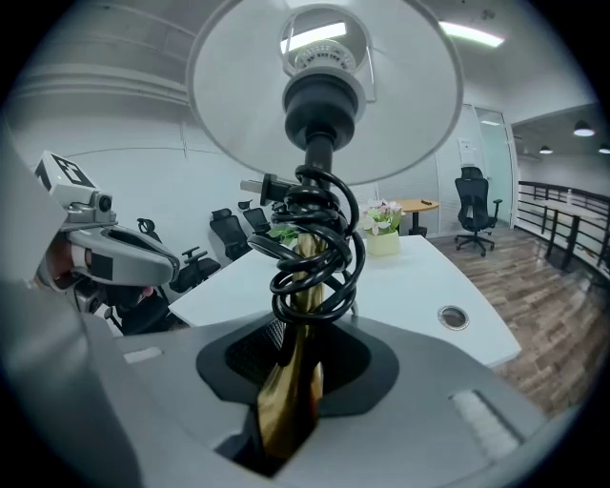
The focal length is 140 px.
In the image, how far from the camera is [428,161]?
1.627 meters

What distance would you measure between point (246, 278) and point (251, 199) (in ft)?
8.512

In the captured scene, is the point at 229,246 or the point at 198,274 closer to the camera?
the point at 198,274

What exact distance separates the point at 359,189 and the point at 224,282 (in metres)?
2.294

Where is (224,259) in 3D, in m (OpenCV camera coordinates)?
(-1.262, 0.302, 2.107)

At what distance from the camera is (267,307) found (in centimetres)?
33.9

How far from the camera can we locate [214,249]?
6.465ft

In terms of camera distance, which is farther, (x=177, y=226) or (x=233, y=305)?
(x=177, y=226)

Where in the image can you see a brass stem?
(295, 381)

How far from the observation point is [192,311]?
0.345m

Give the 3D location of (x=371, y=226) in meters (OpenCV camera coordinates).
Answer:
(0.207, -0.044, 0.421)

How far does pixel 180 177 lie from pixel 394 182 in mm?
3115

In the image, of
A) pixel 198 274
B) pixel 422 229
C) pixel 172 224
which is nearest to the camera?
pixel 198 274

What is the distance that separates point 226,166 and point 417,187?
10.568 ft

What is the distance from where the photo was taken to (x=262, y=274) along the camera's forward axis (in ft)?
1.685

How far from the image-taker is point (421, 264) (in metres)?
0.359

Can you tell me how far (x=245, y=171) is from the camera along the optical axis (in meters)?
2.649

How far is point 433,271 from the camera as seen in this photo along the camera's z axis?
315 mm
